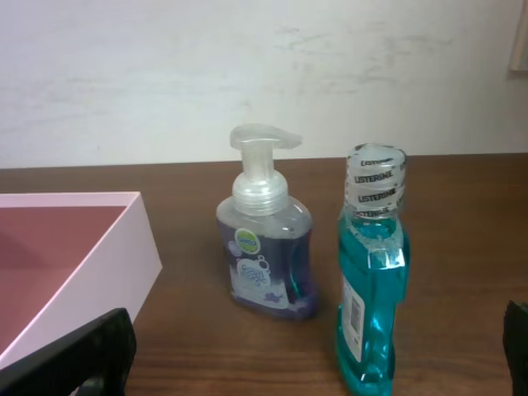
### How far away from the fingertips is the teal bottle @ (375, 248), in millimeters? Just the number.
101

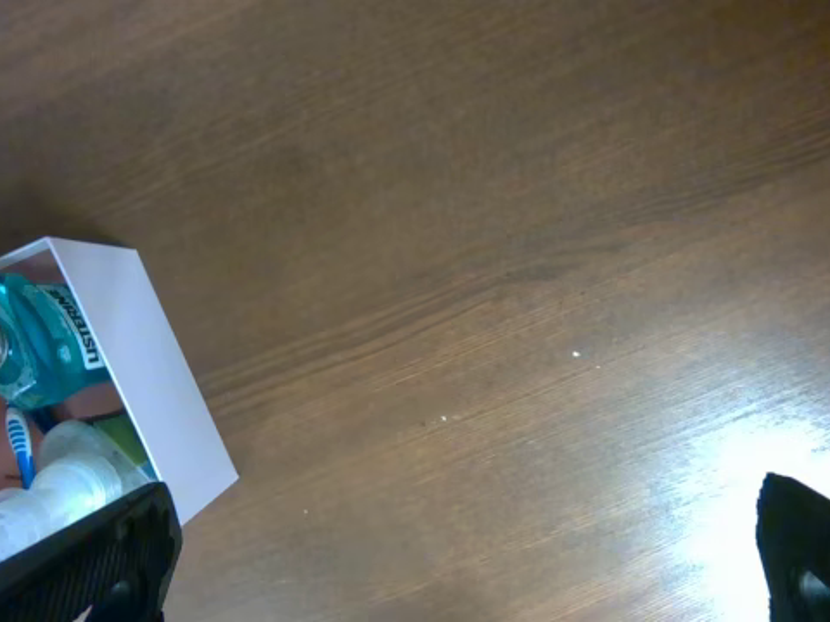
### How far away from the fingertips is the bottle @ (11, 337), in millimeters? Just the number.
294

